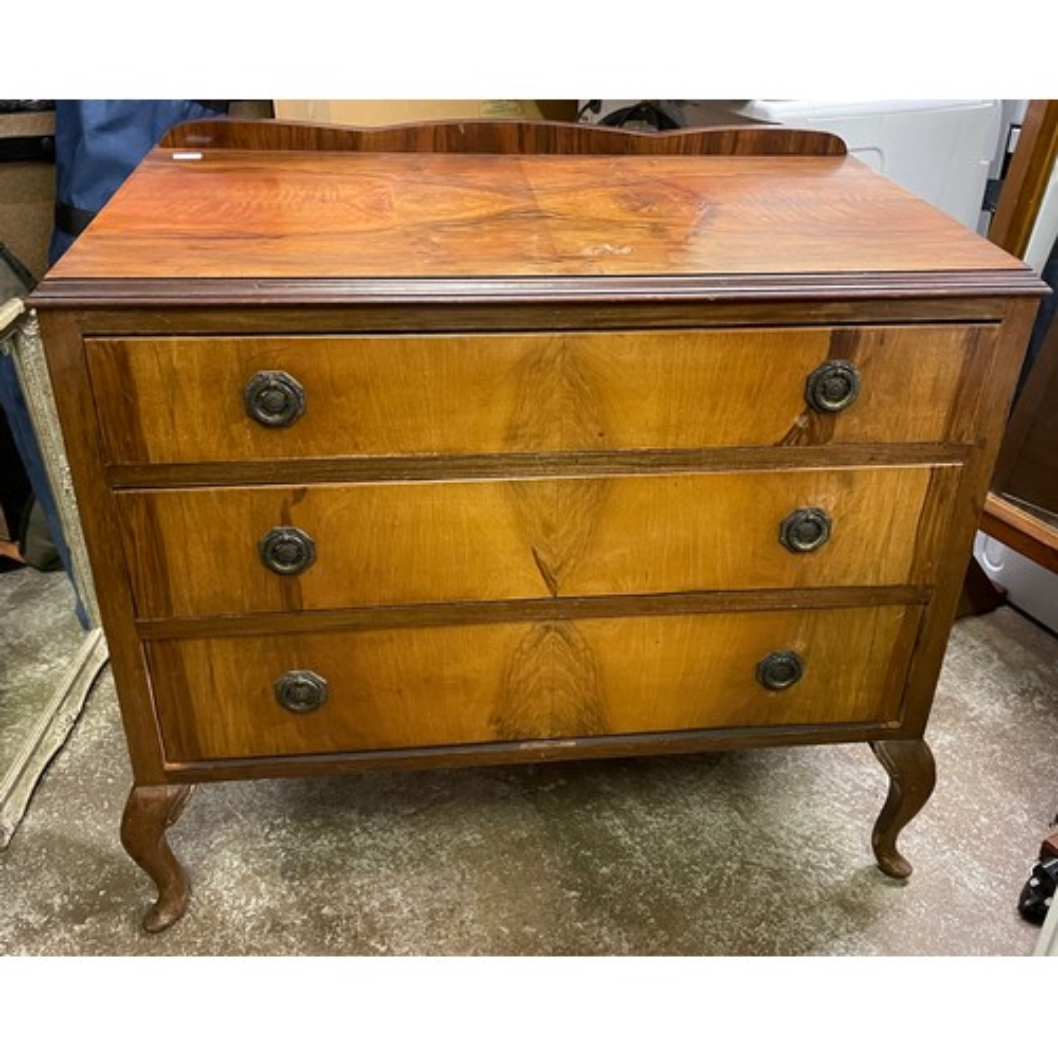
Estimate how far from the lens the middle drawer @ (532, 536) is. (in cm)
159.5 centimeters.

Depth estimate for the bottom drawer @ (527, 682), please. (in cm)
Around 168.4 centimeters.

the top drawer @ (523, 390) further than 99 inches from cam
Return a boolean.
false

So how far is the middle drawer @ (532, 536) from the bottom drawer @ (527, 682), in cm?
About 17.6 centimeters.

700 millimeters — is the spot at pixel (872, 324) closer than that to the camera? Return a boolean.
false

